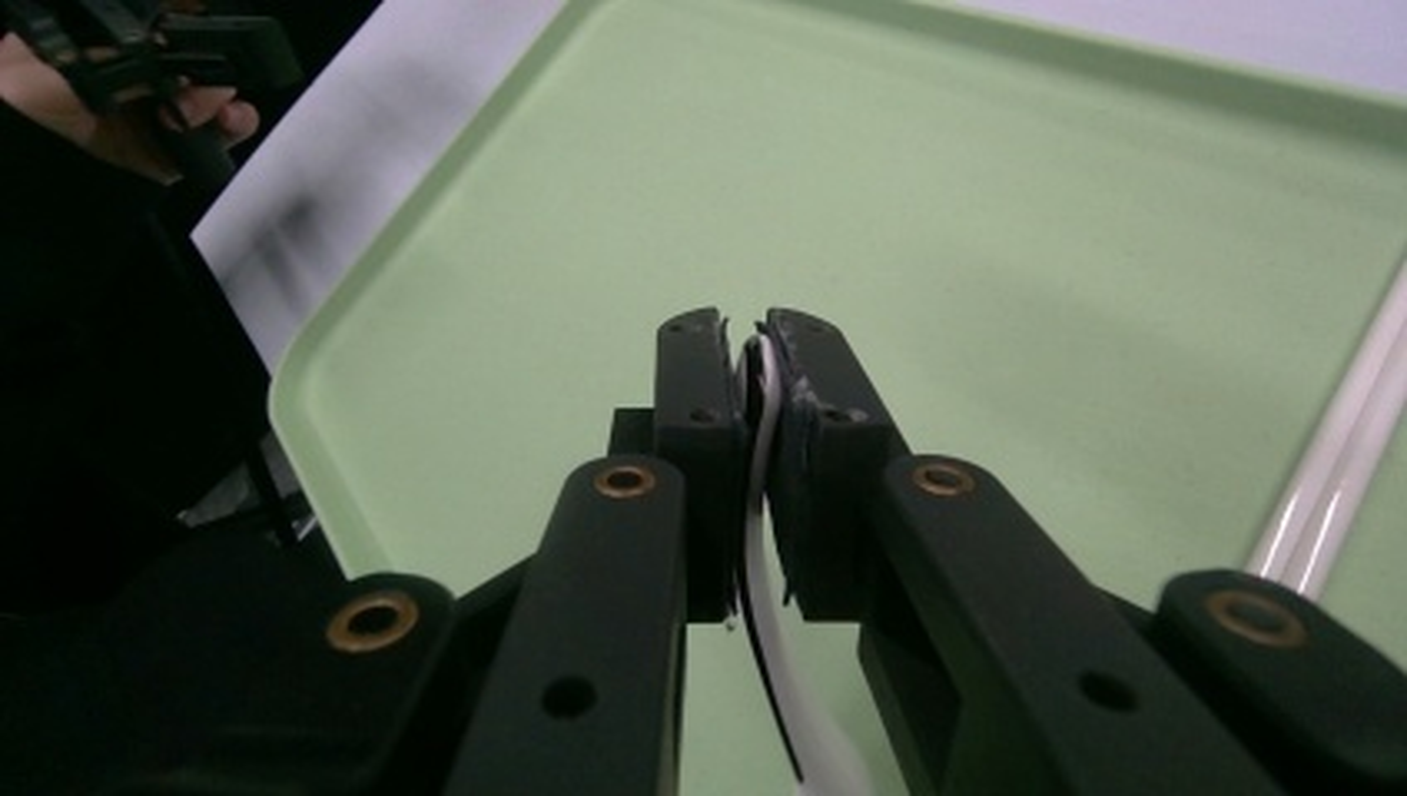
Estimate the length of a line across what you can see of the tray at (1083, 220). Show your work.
Real size ≈ 35.8 cm
Opposite edges: (335, 289), (1370, 309)
Apparent size = √((1370 − 335)² + (309 − 289)²) = 1035 px
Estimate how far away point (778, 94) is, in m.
0.253
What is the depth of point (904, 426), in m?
0.184
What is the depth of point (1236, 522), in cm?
14.2
